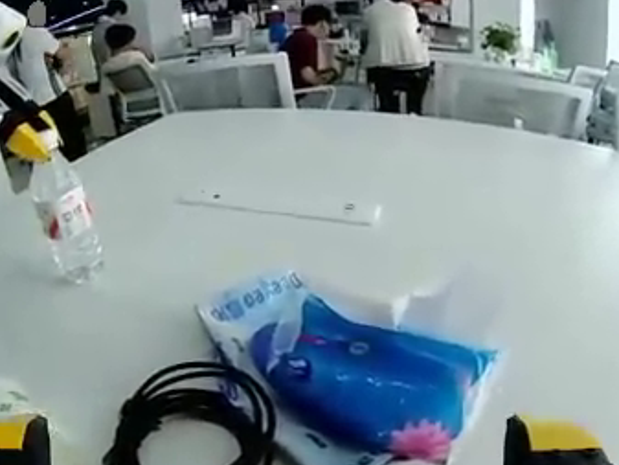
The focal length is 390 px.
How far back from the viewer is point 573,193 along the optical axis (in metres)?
0.590

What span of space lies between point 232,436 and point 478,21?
5193mm

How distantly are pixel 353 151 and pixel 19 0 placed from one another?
544.5cm

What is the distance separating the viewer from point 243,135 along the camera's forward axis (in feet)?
2.955

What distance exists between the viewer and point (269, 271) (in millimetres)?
427

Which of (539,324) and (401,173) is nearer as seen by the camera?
(539,324)

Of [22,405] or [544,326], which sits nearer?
[22,405]

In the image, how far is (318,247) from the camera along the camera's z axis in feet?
1.522

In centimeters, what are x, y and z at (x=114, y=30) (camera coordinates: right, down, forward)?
(-158.6, -174.2, 264.4)

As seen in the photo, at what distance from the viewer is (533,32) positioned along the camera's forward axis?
3921mm

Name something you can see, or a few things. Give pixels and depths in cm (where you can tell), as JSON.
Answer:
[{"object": "coiled black cable", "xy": [190, 434]}, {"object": "water bottle", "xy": [68, 217]}, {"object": "blue tissue pack", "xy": [373, 381], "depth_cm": 22.9}]

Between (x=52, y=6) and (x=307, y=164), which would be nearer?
(x=307, y=164)

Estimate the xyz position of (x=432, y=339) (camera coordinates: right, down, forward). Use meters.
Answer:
(0.078, 0.065, 0.226)

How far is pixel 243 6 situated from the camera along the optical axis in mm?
4414

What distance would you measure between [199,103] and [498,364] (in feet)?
4.063

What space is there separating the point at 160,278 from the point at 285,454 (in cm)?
26.3

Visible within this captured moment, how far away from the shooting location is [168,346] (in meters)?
0.328

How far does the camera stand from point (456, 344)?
0.218 m
